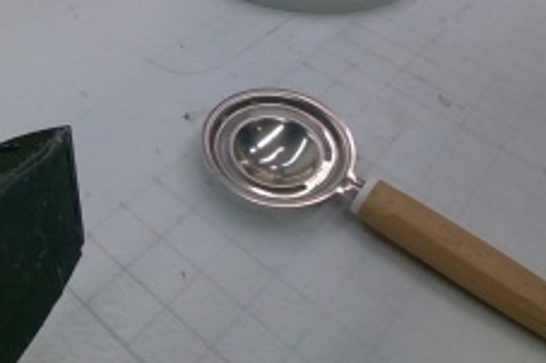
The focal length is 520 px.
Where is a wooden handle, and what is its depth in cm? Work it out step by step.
Position in the image: (400, 217)
Edges: (493, 304), (518, 266)
Size in the image = sqrt((518 - 493)^2 + (304 - 266)^2) = 45 px
Actual size: about 1.8 cm
Depth = focal length * actual size / size in the image = 520 * 1.8 / 45 = 20.8 cm
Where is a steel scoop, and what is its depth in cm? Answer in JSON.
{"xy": [280, 147], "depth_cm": 24.8}
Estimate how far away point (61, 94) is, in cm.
27.4
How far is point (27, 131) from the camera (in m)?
0.256
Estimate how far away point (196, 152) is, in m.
0.256
